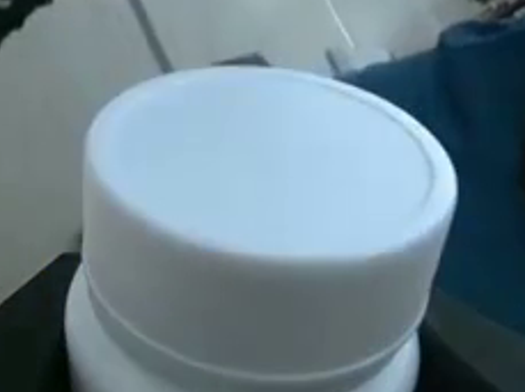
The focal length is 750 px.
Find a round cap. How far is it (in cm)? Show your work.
Position in the image: (271, 184)
Edge pixels: (86, 218), (446, 228)
Size in the image = √((446 − 86)² + (228 − 218)²) = 360 px
Real size ≈ 3.4 cm
Distance = focal length × real size / size in the image = 750 × 3.4 / 360 = 7.1 cm
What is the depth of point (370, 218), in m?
0.068
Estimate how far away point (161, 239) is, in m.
0.065
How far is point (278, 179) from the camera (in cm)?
7.1
